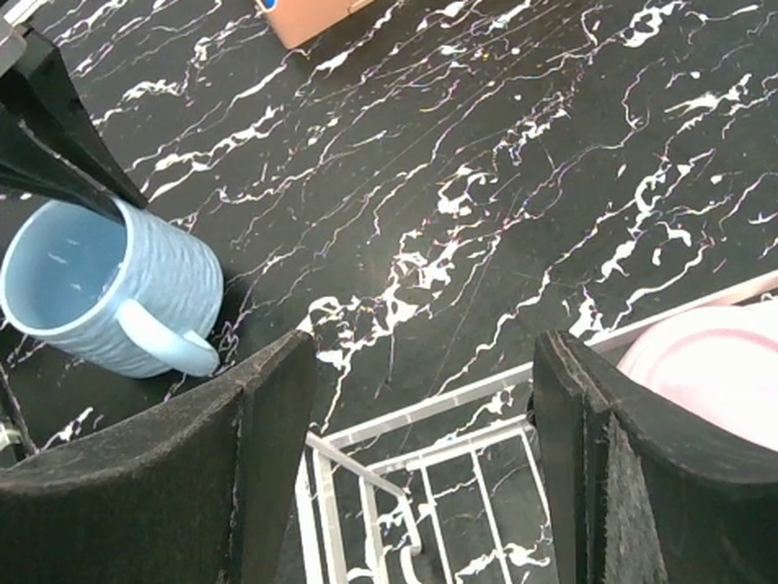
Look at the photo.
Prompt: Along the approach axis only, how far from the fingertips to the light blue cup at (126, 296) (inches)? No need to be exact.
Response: ~5 in.

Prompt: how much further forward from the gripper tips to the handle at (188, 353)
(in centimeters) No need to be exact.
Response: ~11 cm.

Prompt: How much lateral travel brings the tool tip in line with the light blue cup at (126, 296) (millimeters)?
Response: Left by 175 mm.

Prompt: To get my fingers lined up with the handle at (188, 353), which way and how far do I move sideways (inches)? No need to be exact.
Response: Left by 6 in.

